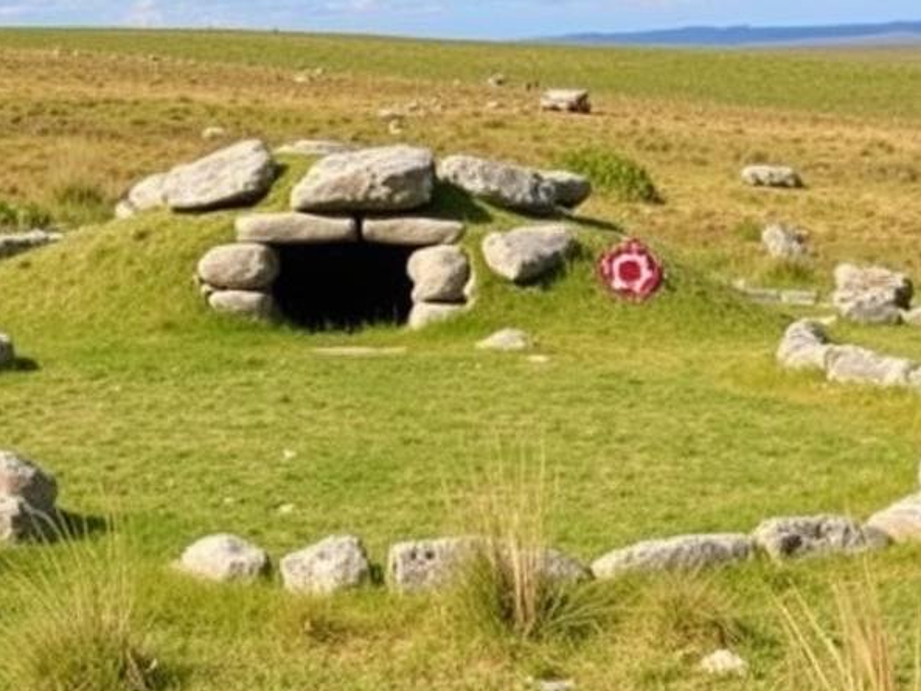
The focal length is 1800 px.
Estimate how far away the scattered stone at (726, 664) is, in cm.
753.9
